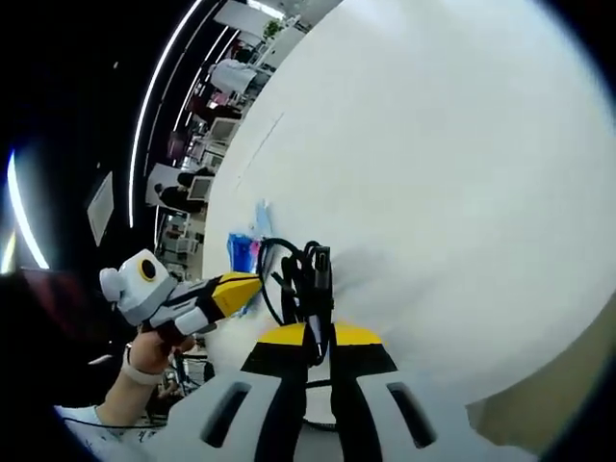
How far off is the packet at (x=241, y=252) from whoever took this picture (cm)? The depth is 32.0 centimeters.
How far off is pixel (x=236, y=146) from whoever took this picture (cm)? The depth is 80.6 centimeters.
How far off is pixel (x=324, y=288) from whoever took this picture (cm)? The depth is 11.6 centimeters.
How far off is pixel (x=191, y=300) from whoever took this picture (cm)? The depth is 16.5 centimeters.
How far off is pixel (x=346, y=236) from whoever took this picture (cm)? The depth is 19.3 centimeters.
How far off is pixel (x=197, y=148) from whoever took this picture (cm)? The depth is 302.5 centimeters.
